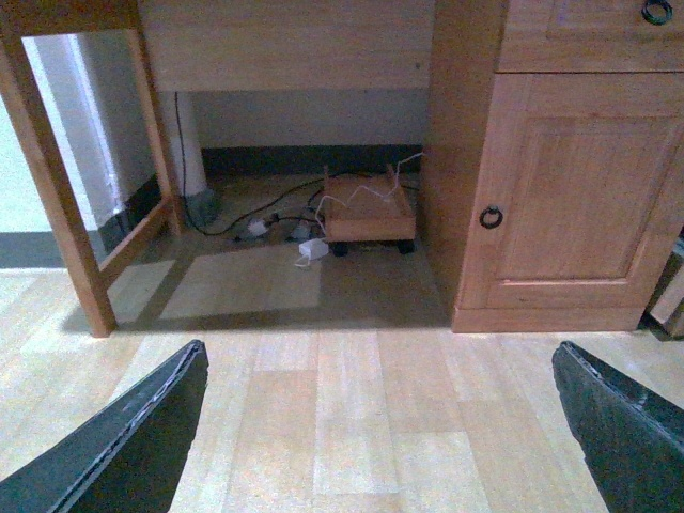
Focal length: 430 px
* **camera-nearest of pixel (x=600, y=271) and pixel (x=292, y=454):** pixel (x=292, y=454)
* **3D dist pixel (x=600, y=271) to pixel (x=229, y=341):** 78.9 centimetres
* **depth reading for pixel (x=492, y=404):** 76.9 centimetres
